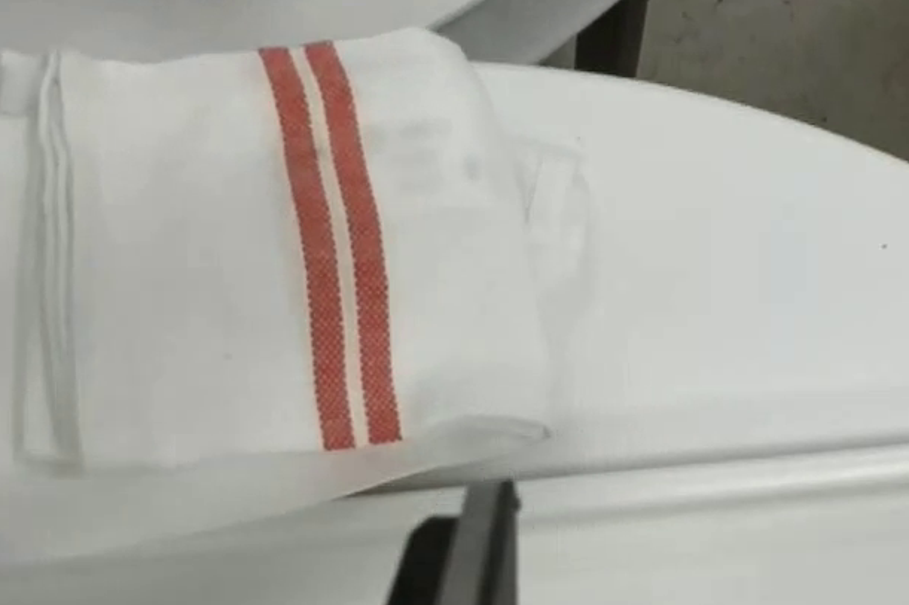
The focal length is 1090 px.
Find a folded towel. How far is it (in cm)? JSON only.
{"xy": [173, 265], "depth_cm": 32.5}
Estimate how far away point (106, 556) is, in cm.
34.8
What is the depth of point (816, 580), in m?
0.381
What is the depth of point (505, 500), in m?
0.148
